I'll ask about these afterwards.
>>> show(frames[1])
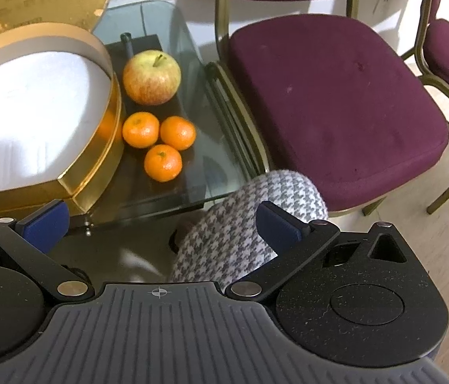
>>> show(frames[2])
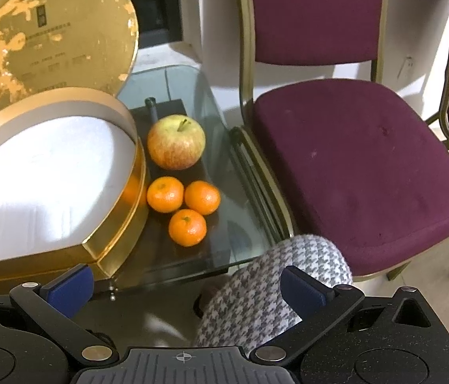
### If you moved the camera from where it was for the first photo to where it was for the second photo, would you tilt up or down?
up

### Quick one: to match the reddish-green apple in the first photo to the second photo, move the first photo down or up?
down

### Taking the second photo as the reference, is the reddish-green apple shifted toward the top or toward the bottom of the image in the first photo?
toward the top

